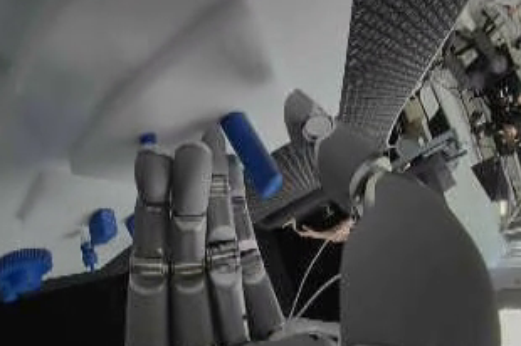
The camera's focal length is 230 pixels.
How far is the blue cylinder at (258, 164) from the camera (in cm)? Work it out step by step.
True size ≈ 4.7 cm
Edge pixels: (231, 113), (274, 193)
Size in pixels = √((274 − 231)² + (193 − 113)²) = 91 px
Distance from the camera = focal length × true size ÷ size in pixels = 230 × 4.7 ÷ 91 = 11.9 cm
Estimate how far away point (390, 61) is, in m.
0.18
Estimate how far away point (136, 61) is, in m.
0.07
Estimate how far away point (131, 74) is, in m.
0.07
